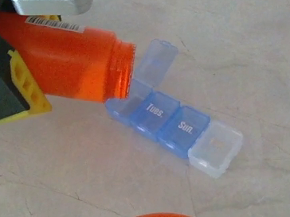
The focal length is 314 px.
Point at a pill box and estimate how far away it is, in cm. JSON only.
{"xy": [176, 124], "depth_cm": 25.2}
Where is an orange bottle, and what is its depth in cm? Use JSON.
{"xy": [72, 60], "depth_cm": 20.5}
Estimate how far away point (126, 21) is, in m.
0.35
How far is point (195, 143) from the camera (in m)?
0.24
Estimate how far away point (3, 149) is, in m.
0.28
